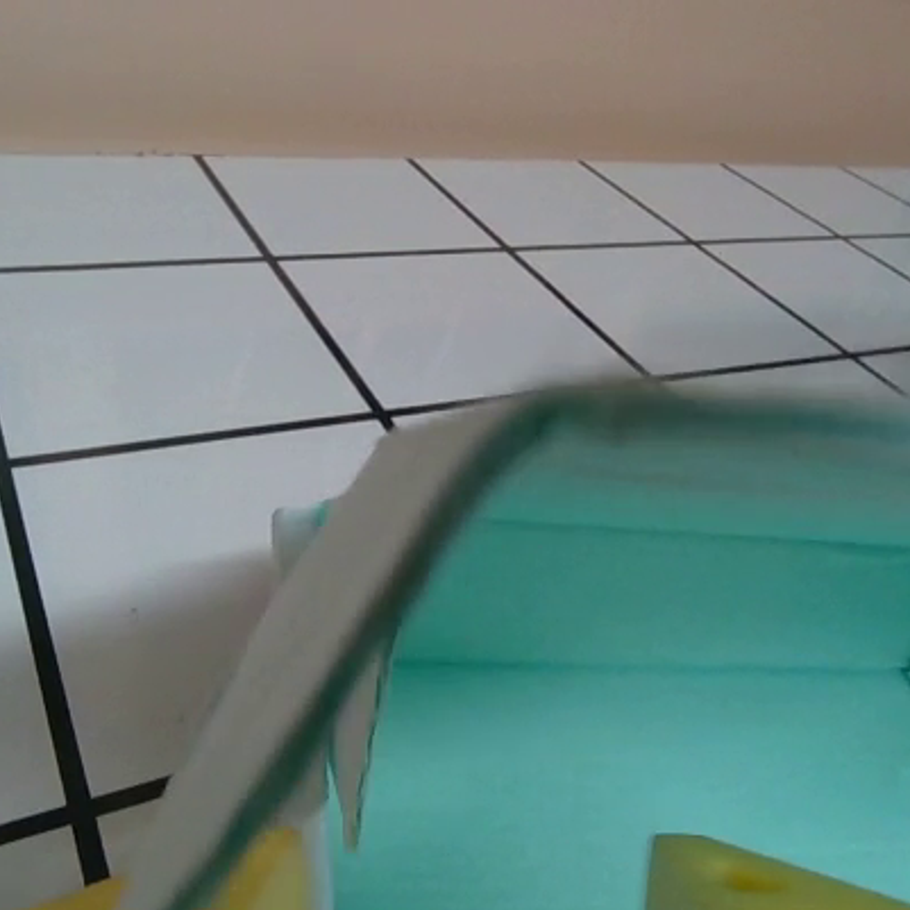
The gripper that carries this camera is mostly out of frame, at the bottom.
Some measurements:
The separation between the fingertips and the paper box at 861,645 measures 0.143m.
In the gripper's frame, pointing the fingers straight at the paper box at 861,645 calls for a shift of 0.089m right and 0.038m down.
